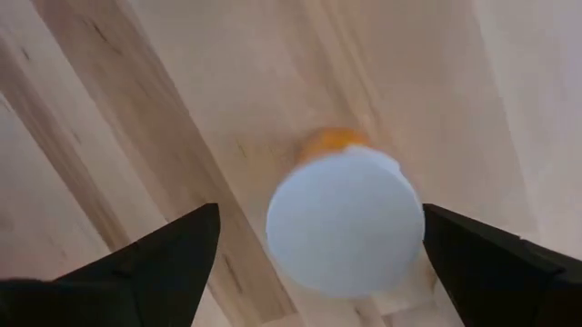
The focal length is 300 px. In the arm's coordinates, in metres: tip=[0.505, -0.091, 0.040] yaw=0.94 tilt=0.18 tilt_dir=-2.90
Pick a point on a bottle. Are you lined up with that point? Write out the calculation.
Bottle: pixel (346, 218)
Going straight down, the gripper lands at: (323, 214)
Gap right in the picture ≈ 0.007 m
Gap up in the picture ≈ 0.010 m
Picture right, in the arm's axes = (cos(yaw), sin(yaw)) = (cos(0.94), sin(0.94)) = (0.590, 0.808)
Picture up, in the arm's axes = (-sin(yaw), cos(yaw)) = (-0.808, 0.590)
Move = gap right * picture right + gap up * picture up = 0.007 * (0.590, 0.808) + 0.010 * (-0.808, 0.590) = (-0.004, 0.012) m
Target = tip + move = (0.505, -0.091) + (-0.004, 0.012) = (0.501, -0.079) m
Length of the move = sqrt((-0.004)^2 + 0.012^2) = 0.013 m
Lined up (within 0.02 m)? 0.013 < 0.02, so yes
